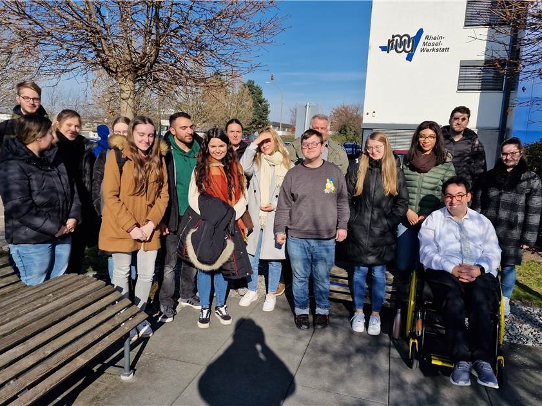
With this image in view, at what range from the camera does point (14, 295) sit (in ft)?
8.90

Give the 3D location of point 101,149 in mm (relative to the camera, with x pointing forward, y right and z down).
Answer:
(4197, -1920, -606)

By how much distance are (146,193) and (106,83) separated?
16.3 feet

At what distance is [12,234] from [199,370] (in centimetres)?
192

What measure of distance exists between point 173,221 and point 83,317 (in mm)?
1474

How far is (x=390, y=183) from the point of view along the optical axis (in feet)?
12.3

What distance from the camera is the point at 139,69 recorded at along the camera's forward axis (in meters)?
5.60

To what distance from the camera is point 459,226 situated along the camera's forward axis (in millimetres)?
3603

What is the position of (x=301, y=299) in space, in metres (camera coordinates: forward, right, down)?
(4.06, 0.33, 1.04)

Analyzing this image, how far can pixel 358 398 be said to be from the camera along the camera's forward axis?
2.92 meters

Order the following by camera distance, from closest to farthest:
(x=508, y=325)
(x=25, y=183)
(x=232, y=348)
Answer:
(x=25, y=183) < (x=232, y=348) < (x=508, y=325)

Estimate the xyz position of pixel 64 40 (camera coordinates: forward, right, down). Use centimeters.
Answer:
(521, -291, -229)

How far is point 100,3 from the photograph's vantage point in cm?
515

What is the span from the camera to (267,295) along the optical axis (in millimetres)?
4497

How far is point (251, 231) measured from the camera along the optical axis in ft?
14.0

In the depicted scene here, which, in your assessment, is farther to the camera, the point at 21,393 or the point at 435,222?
the point at 435,222

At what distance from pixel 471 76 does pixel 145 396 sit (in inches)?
536

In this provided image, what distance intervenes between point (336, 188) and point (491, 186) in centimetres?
174

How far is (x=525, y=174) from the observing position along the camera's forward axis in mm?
3993

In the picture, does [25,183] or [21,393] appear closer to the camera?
[21,393]

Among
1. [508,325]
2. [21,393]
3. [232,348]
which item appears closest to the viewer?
[21,393]

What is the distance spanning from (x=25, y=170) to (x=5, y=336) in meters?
1.36
